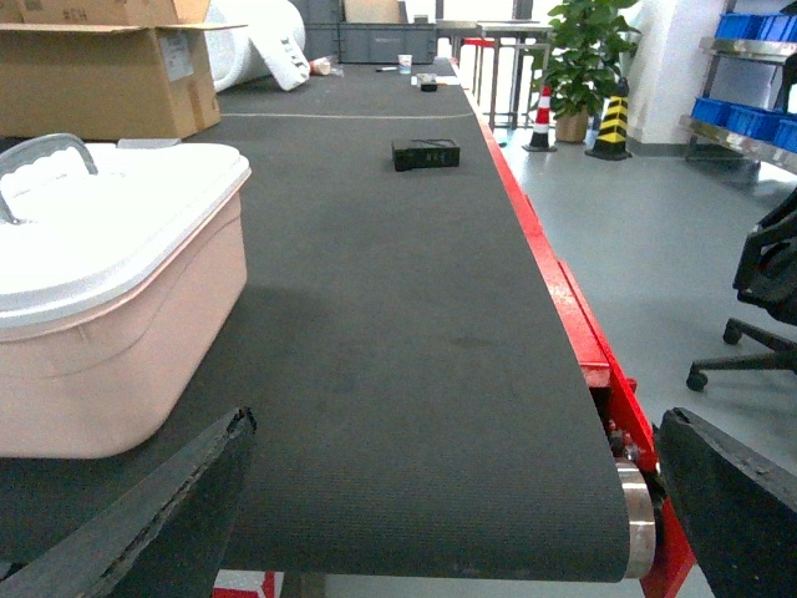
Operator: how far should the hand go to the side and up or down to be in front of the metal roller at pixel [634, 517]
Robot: Right by 14.7 cm; down by 22.8 cm.
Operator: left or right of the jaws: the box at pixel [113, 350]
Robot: Left.
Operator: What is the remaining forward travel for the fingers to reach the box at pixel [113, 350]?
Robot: 17.8 cm.
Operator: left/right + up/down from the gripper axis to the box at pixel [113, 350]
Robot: Left by 19.6 cm; down by 10.8 cm.
